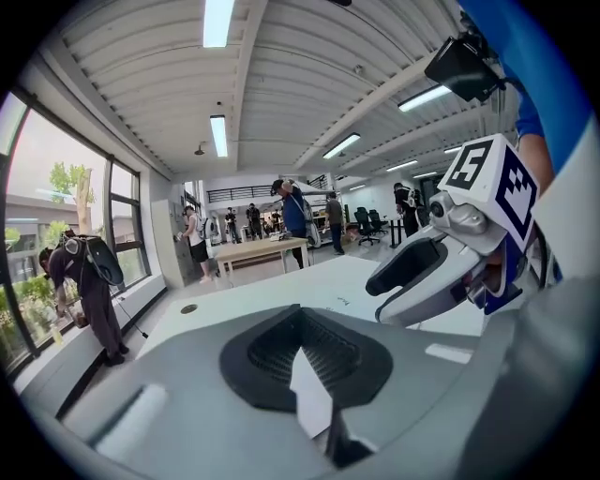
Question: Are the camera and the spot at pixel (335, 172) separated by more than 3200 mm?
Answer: Yes

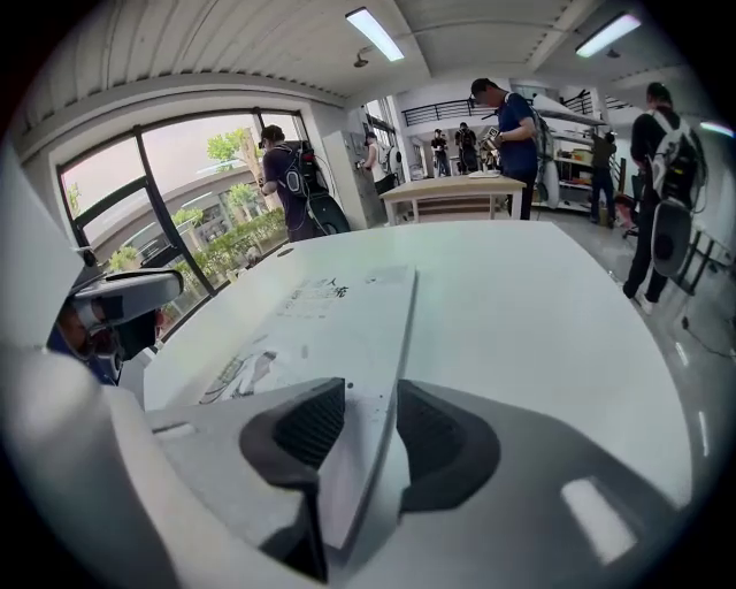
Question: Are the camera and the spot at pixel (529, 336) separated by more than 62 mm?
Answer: Yes

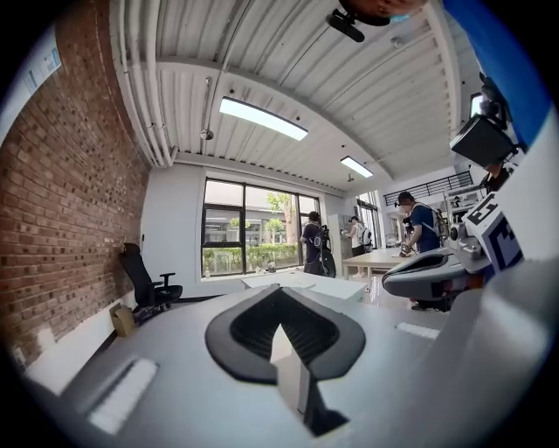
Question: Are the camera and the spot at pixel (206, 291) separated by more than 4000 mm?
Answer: No

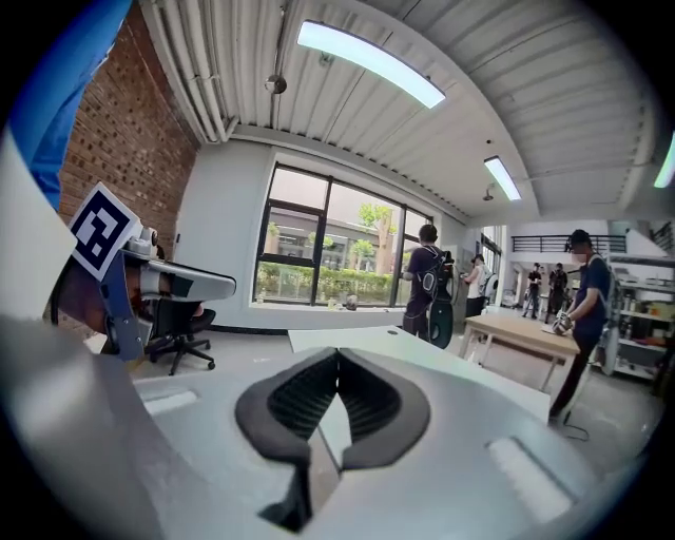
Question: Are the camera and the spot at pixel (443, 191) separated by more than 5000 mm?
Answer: No

